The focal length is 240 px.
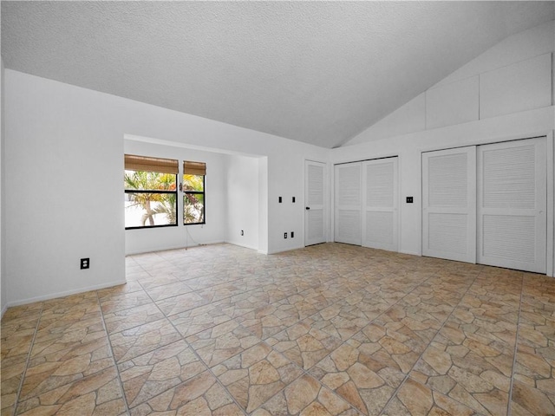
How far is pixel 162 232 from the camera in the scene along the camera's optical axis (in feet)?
17.8

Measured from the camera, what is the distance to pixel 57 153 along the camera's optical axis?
274 centimetres

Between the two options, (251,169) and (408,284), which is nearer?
(408,284)

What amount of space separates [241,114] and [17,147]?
2778 mm

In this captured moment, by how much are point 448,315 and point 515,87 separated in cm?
382

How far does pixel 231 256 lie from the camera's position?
4.80 meters

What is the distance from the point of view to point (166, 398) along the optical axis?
4.47 feet

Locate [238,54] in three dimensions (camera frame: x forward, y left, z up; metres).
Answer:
(2.85, 0.46, 1.85)

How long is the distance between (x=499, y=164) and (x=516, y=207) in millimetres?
733

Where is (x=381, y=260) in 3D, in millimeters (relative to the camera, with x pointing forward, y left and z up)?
(4340, -1902, -963)

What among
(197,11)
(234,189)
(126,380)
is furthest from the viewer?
(234,189)

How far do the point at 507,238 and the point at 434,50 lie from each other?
3.17m

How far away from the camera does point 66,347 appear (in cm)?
186

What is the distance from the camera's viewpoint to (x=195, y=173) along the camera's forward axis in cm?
581

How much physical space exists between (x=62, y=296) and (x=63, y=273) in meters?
0.27

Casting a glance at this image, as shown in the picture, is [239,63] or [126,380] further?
[239,63]

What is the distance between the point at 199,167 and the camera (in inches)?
231

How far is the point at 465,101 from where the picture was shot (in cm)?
414

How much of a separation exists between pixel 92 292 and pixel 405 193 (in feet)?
17.9

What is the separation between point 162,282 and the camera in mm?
3314

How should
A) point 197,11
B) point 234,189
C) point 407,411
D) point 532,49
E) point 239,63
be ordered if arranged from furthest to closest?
point 234,189 → point 532,49 → point 239,63 → point 197,11 → point 407,411

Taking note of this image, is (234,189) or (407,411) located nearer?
(407,411)

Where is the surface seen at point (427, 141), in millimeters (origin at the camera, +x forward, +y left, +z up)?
(4531, -2866, 1271)
